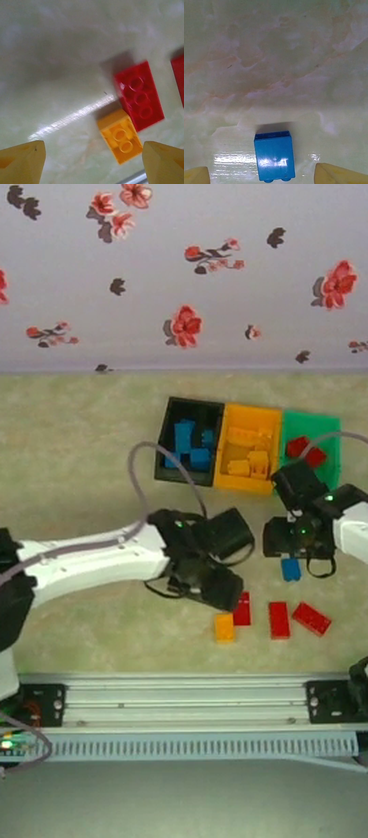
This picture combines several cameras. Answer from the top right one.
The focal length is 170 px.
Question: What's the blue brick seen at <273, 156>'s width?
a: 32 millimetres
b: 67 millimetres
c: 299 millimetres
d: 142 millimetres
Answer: a

